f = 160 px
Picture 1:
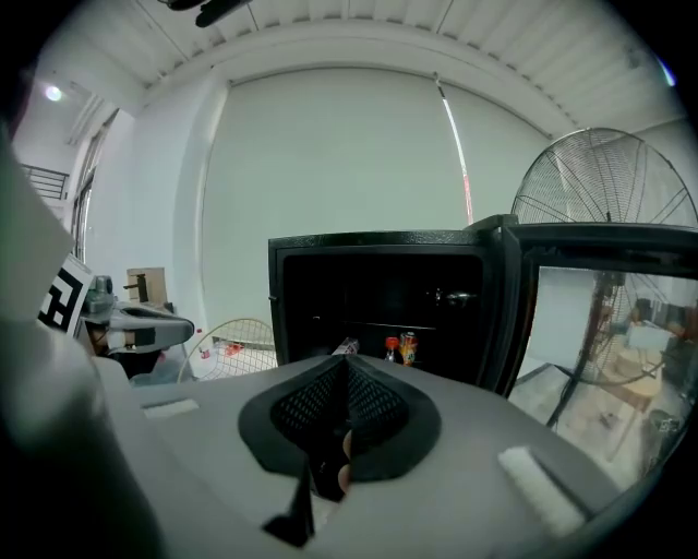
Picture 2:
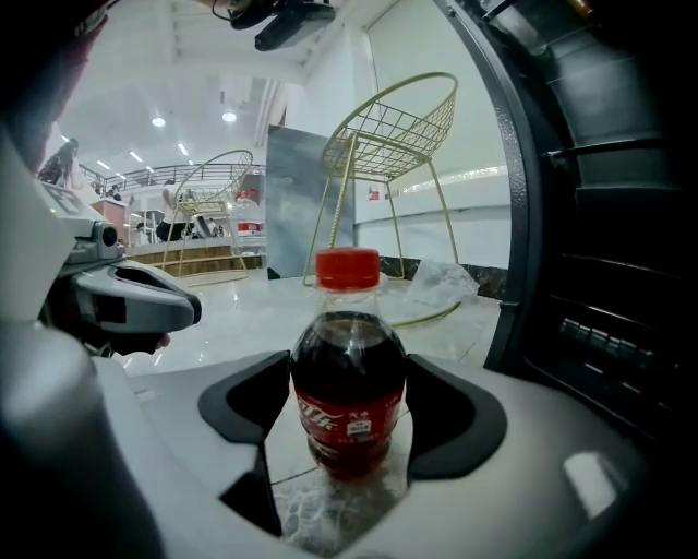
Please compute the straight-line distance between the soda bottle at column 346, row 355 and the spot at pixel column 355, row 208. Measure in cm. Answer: Looks like 99.4 cm.
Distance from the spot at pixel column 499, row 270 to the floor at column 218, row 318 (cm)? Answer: Approximately 80.1 cm.
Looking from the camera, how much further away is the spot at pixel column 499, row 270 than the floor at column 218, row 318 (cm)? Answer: by 6.3 cm
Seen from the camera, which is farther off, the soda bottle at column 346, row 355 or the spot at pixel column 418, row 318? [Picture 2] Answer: The spot at pixel column 418, row 318, by depth.
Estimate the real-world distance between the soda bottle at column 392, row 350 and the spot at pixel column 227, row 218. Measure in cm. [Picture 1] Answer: Close to 109.6 cm.
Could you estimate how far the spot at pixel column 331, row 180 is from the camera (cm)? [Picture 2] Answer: 84.9 cm from the camera.
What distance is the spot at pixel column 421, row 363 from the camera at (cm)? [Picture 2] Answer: Around 8.4 cm.
